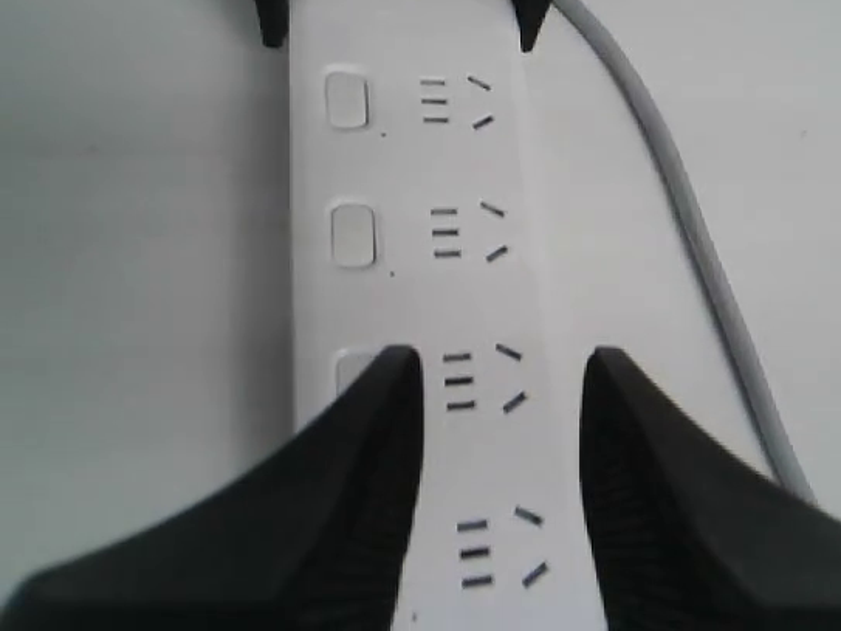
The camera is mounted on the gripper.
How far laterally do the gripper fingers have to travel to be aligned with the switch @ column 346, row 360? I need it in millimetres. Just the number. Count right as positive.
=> -38
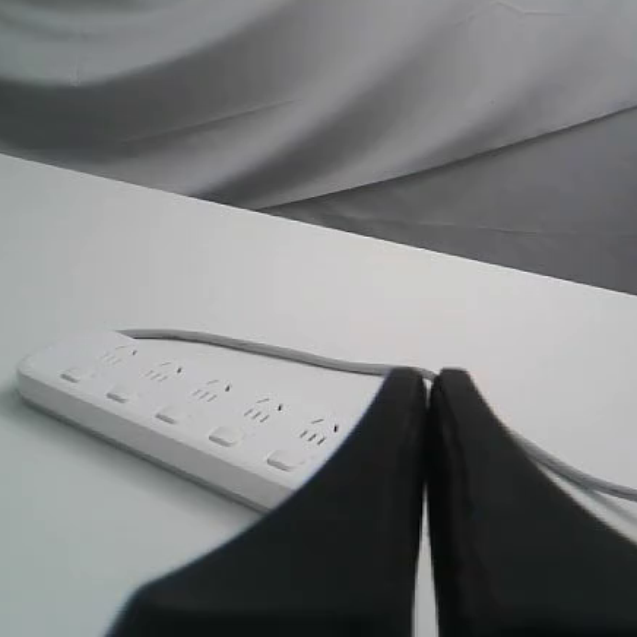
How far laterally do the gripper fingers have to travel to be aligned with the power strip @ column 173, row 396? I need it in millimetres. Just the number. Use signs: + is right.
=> -151
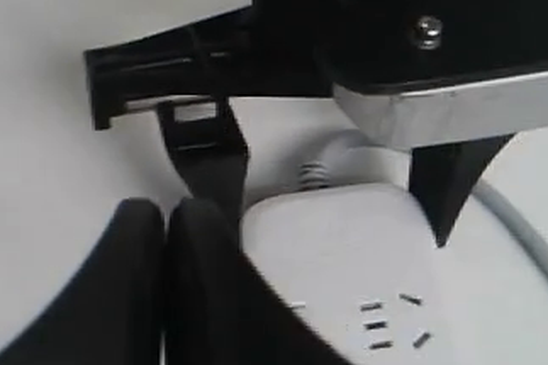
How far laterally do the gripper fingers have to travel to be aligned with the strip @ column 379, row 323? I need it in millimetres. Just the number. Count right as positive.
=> 75
